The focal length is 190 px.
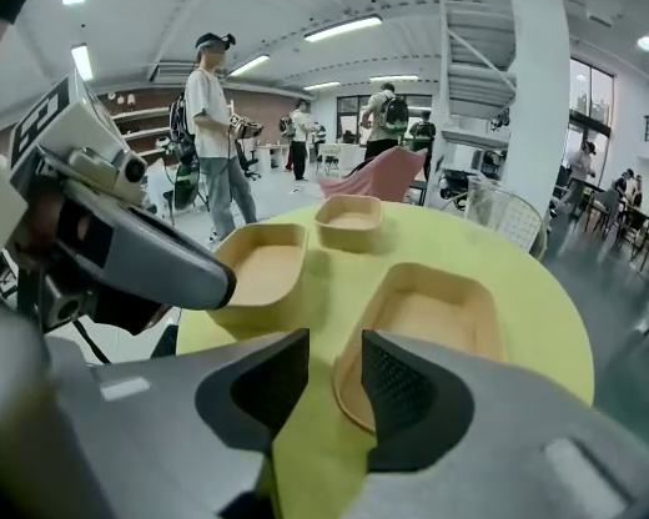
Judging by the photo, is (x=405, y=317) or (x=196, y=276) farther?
(x=405, y=317)

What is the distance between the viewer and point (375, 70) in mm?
3150

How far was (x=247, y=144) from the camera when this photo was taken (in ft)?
13.716

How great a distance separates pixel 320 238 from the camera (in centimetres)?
30.5

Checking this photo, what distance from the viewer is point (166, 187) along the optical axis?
1.794m

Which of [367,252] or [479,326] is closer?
[479,326]

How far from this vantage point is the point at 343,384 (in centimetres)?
14.1

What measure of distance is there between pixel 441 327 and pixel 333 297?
124 millimetres

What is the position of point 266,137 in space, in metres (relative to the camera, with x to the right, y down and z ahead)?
(-1.821, -3.662, 4.943)

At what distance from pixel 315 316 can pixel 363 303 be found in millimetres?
57

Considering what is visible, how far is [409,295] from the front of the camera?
21.2 centimetres

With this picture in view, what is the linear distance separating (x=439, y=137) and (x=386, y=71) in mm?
4405

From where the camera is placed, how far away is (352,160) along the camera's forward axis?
3.686 metres

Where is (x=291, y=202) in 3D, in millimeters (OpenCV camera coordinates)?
(-482, -811, 2614)

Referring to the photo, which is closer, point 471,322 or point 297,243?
point 471,322

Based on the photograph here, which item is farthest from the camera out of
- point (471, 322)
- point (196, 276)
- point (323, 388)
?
point (471, 322)

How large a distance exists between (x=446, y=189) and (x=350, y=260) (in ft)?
3.837

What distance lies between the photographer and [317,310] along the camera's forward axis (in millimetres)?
207

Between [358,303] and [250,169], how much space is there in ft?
16.622

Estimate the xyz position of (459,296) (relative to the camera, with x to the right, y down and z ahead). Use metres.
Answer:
(0.149, 0.044, 0.181)

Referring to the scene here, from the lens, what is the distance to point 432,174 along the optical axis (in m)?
1.054

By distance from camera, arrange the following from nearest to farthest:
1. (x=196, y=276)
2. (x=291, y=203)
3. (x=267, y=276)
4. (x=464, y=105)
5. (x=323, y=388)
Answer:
(x=196, y=276), (x=323, y=388), (x=267, y=276), (x=464, y=105), (x=291, y=203)

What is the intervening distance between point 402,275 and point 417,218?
266 mm
